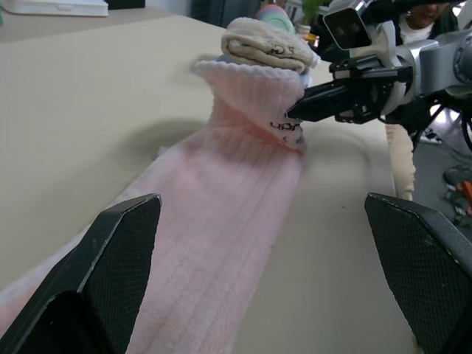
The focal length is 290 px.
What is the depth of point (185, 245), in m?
0.21
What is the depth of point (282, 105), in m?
0.28
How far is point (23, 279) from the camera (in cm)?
16.8
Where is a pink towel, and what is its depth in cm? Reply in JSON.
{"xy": [225, 182], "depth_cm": 27.1}
